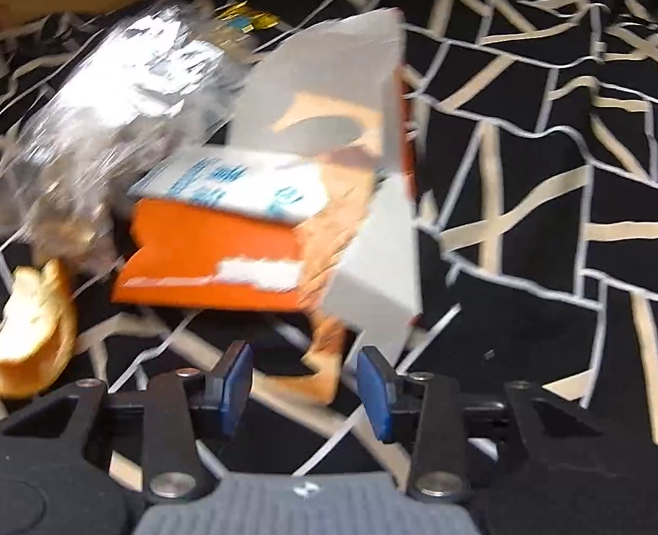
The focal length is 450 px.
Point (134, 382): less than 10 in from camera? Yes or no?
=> Yes
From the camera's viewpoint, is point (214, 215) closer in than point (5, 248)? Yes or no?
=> Yes
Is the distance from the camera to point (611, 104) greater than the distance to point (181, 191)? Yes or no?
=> Yes
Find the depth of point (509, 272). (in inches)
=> 7.8 in
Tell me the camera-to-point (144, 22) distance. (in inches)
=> 7.8 in
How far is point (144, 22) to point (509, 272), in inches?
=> 8.6 in
